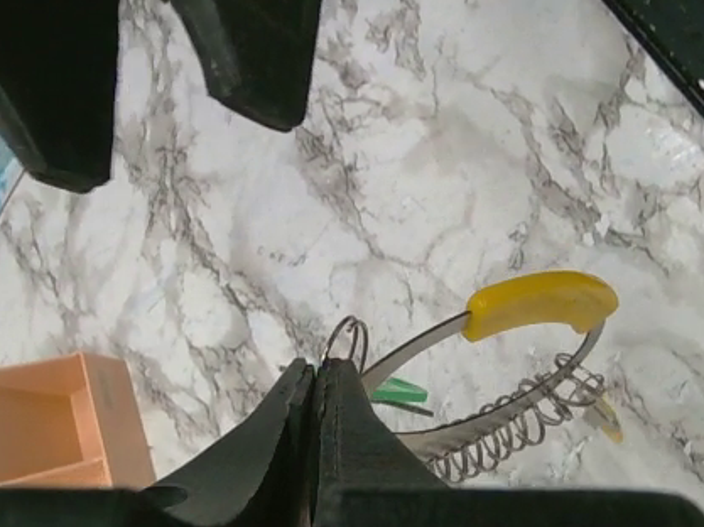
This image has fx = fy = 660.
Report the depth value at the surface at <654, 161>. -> 14.3 in.
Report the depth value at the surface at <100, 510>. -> 1.3 in.
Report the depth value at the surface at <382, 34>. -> 18.8 in.
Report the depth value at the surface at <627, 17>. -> 15.6 in.
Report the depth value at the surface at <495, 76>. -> 16.8 in.
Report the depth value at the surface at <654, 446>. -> 12.7 in.
